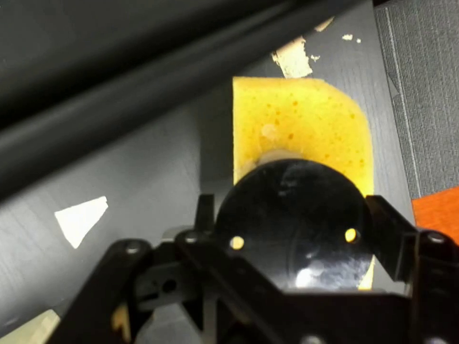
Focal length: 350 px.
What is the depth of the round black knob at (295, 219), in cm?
14.4
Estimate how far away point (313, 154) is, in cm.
16.5
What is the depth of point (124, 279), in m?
0.097
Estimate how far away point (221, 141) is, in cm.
31.8
